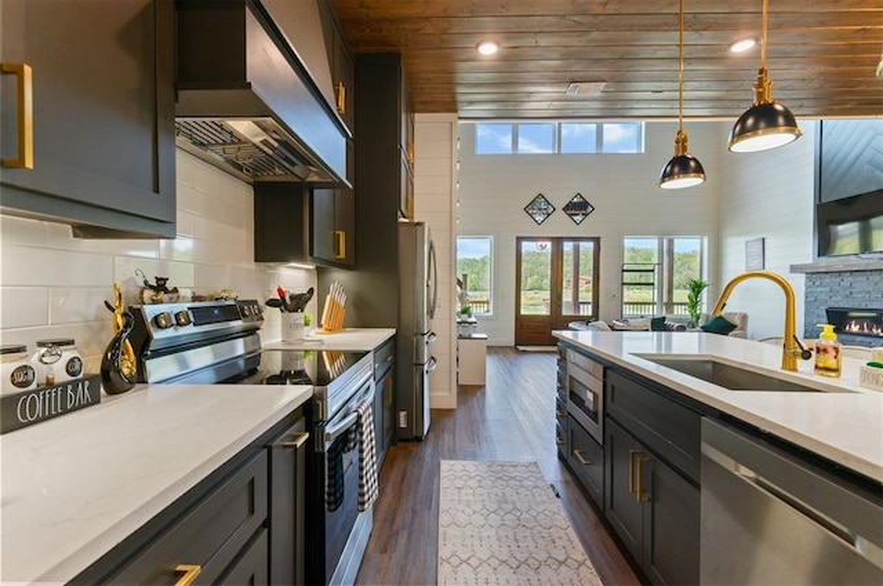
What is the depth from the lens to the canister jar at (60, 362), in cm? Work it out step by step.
Edge pixels: (31, 362), (83, 362)
True size across the line of sight: about 12.2 cm
Apparent size = 83 - 31 = 52 px
Focal length: about 390 px
Depth = focal length * true size / apparent size = 390 * 12.2 / 52 = 91.5 cm
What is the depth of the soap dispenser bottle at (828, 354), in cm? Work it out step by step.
Edge pixels: (828, 323), (828, 377)
True size across the line of sight: about 18.6 cm
Apparent size = 377 - 323 = 54 px
Depth = focal length * true size / apparent size = 390 * 18.6 / 54 = 134.3 cm
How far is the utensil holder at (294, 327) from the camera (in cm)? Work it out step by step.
Edge pixels: (293, 312), (293, 342)
True size across the line of sight: about 17.8 cm
Apparent size = 342 - 312 = 30 px
Depth = focal length * true size / apparent size = 390 * 17.8 / 30 = 231.4 cm
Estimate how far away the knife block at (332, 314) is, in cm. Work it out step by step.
Edge pixels: (329, 294), (321, 332)
True size across the line of sight: about 27.7 cm
Apparent size = sqrt((329 - 321)^2 + (332 - 294)^2) = 39 px
Depth = focal length * true size / apparent size = 390 * 27.7 / 39 = 277.0 cm
